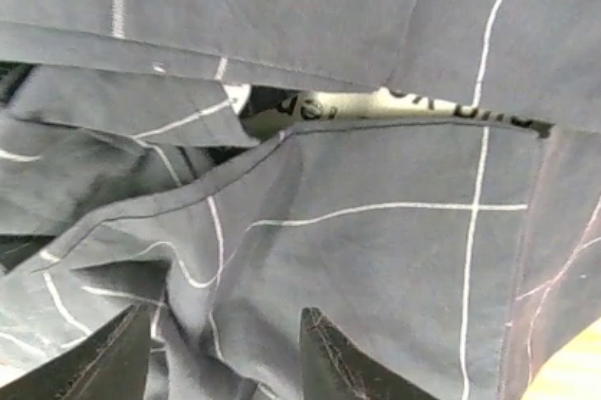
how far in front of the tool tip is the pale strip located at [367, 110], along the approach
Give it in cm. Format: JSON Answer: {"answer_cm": 7.5}
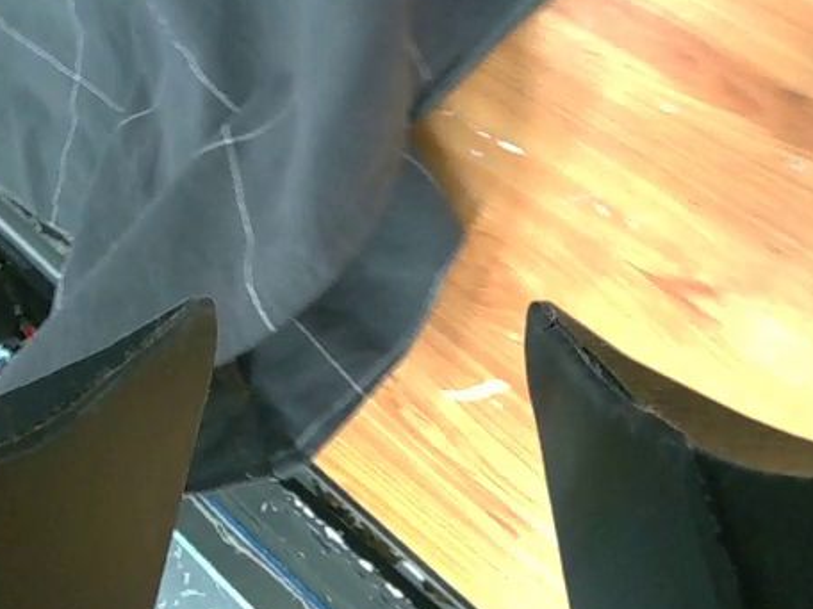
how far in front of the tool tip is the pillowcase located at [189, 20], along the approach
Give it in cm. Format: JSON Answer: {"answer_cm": 16.1}
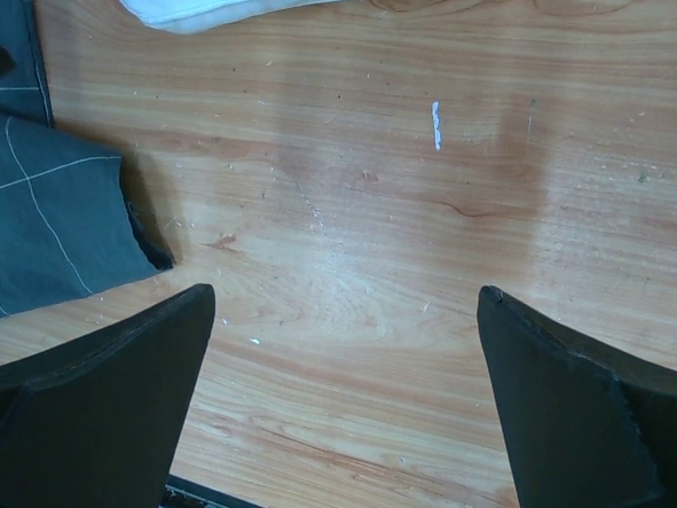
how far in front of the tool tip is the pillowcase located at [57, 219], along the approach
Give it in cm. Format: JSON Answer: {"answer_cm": 12.7}
